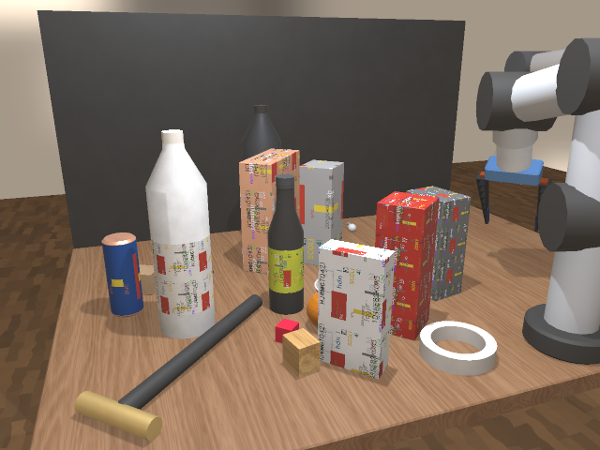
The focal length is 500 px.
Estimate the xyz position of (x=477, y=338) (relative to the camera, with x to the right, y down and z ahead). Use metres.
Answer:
(0.262, 0.168, 0.744)

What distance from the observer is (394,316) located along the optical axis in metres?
0.773

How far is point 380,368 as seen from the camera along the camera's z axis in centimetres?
67.5

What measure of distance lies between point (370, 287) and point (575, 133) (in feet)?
1.131

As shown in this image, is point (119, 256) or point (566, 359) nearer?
point (566, 359)

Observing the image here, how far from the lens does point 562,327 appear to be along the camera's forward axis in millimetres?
727

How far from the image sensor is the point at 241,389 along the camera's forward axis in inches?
25.85

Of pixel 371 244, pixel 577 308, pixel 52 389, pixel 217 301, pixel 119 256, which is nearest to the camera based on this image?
pixel 52 389

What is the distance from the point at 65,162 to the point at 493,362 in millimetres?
1014

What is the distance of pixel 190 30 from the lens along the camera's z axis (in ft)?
3.914

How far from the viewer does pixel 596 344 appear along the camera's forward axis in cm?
69.6

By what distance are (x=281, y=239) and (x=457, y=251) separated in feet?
1.038

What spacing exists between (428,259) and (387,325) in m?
0.146

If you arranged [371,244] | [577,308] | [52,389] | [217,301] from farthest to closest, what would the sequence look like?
[371,244], [217,301], [577,308], [52,389]

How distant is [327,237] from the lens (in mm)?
1017

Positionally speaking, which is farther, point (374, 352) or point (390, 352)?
point (390, 352)

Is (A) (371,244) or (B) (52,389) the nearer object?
(B) (52,389)

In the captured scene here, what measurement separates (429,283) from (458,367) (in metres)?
0.152

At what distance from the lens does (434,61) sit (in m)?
1.428

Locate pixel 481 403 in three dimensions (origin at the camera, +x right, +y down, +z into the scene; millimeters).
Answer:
(228, 224, 632)

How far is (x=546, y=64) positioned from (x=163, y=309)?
2.774 feet

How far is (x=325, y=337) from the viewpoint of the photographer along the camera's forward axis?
27.59 inches

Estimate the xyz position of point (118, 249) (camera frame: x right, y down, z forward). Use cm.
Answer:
(-28.8, 3.9, 79.9)
